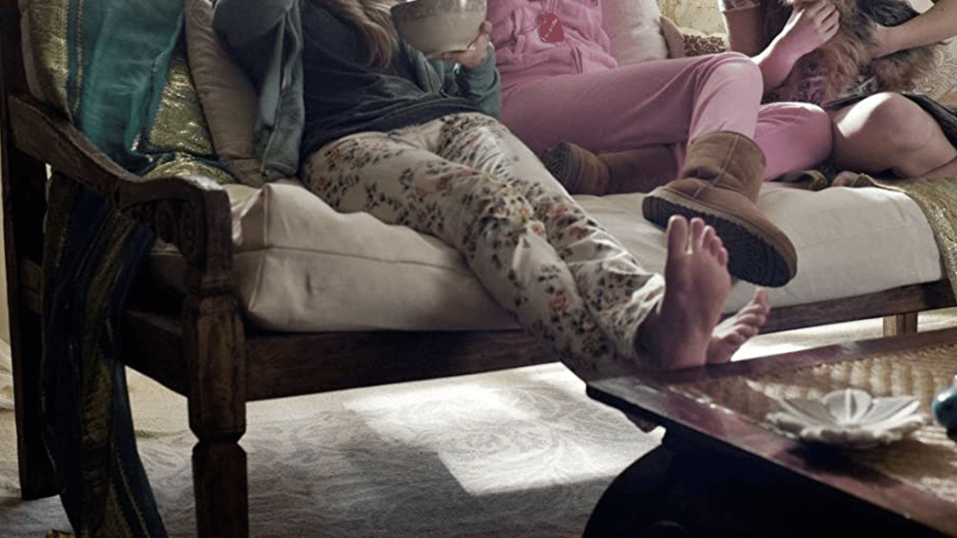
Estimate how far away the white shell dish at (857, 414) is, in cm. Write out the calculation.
Edges: (778, 404), (928, 424)
True size ~ 13.4 cm
Size in the image = sqrt((928 - 778)**2 + (424 - 404)**2) = 151 px
Focal length ~ 1540 px
Depth = focal length * true size / size in the image = 1540 * 13.4 / 151 = 136.7 cm
